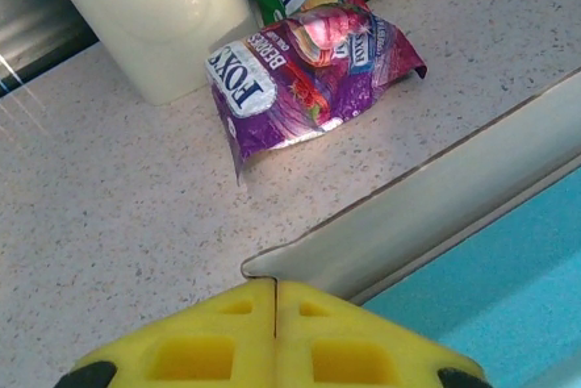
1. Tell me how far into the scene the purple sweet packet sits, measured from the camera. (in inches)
13.7 inches
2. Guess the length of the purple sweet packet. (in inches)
5.3 inches
